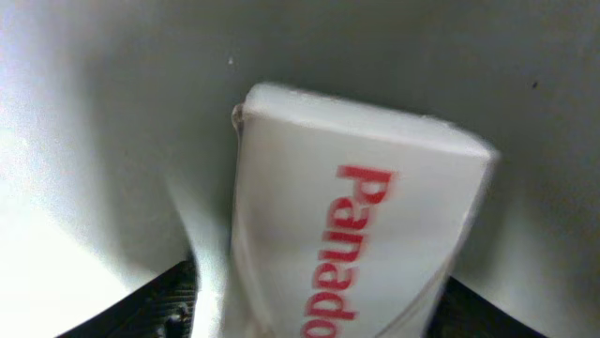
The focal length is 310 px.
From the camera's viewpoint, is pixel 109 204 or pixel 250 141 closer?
pixel 250 141

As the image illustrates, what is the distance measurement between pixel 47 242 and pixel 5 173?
0.022 meters

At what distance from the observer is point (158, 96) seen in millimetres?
75

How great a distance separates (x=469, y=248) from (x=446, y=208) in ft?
0.100

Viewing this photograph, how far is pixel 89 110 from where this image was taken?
0.077 metres

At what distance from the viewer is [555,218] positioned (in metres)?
0.084

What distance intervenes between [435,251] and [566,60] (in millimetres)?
54

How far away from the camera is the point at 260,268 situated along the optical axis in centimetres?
7.0

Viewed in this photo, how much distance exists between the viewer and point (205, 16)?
6.9 centimetres

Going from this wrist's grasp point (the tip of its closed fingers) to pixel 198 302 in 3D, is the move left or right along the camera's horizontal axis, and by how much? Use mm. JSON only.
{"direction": "left", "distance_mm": 32}

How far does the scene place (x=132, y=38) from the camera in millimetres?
71

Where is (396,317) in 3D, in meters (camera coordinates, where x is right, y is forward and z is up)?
(0.023, 0.073, -0.036)

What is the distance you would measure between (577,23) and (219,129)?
8.6 cm

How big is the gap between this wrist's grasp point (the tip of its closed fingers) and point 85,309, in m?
0.070

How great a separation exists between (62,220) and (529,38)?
0.427ft

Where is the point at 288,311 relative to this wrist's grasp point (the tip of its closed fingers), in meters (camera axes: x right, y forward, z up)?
(-0.002, -0.023, 0.000)

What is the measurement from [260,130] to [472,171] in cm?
4.5

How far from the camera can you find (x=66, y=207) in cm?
8.5

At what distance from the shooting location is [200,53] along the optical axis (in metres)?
0.072

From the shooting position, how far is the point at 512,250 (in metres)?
0.087

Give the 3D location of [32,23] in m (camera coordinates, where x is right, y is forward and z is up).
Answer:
(-0.063, 0.070, 0.034)

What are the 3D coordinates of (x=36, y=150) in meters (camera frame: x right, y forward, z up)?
(-0.071, 0.080, 0.005)
